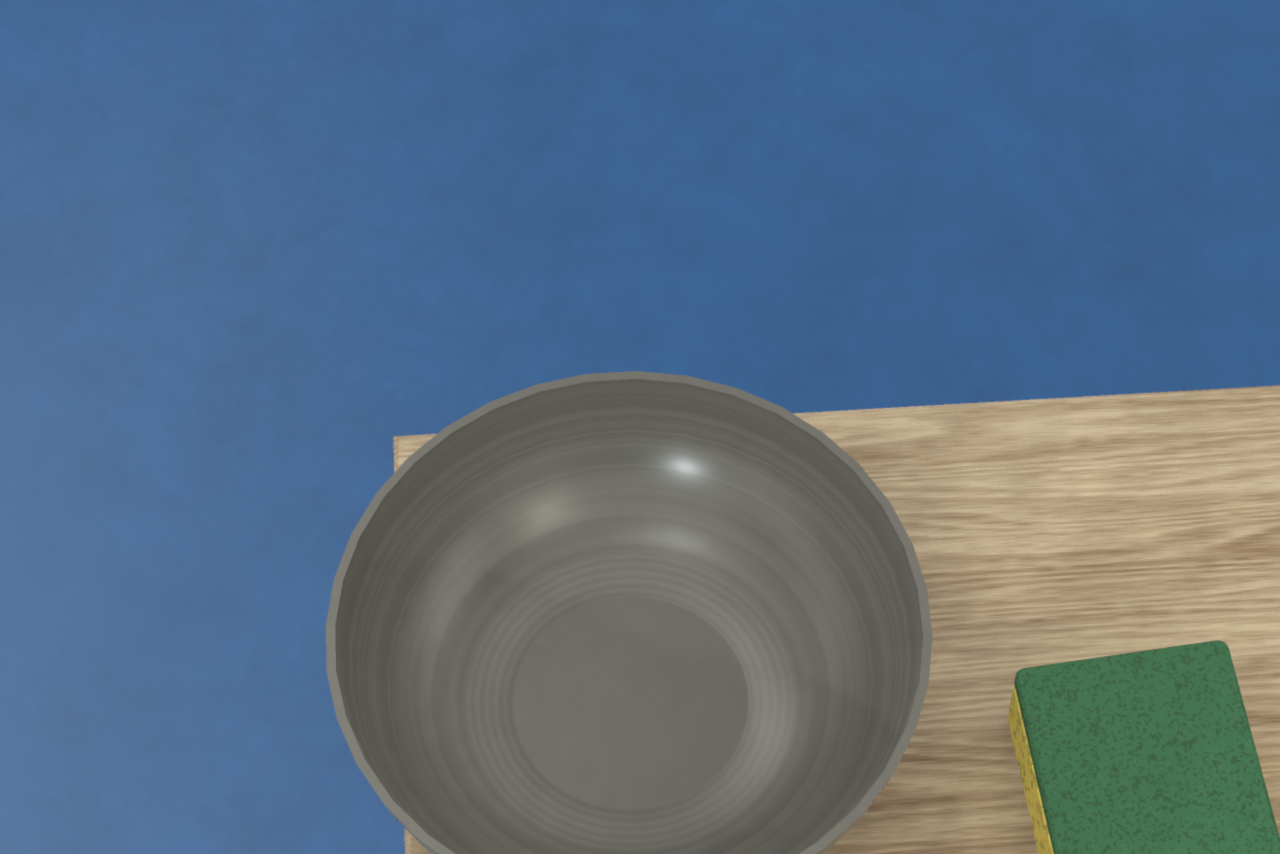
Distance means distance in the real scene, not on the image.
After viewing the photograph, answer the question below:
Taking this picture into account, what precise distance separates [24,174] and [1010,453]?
109.6cm

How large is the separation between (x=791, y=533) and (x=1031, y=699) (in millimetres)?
103

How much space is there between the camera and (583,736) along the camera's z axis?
1.15m

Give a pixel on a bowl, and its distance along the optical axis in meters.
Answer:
(629,627), 1.171 meters

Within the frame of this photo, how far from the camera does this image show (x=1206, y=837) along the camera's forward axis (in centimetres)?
109.7

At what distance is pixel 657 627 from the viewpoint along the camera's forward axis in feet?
3.84

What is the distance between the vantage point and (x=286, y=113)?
2.19 meters

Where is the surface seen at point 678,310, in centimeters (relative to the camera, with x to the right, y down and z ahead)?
(2.3, -7.1, 210.8)

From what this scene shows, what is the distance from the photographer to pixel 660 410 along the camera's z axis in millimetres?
1169

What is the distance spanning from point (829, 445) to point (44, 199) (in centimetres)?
110.7

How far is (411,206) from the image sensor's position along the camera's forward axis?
2.15 m

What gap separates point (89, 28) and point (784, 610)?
1.17 m

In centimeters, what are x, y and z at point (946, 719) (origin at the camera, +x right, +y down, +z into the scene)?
(10.2, 9.7, 115.8)

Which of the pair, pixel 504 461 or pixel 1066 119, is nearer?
pixel 504 461

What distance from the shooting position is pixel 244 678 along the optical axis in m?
1.99

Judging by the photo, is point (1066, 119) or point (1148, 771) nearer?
point (1148, 771)

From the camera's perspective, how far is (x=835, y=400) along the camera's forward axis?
6.805ft

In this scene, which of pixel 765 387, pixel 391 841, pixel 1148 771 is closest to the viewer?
pixel 1148 771
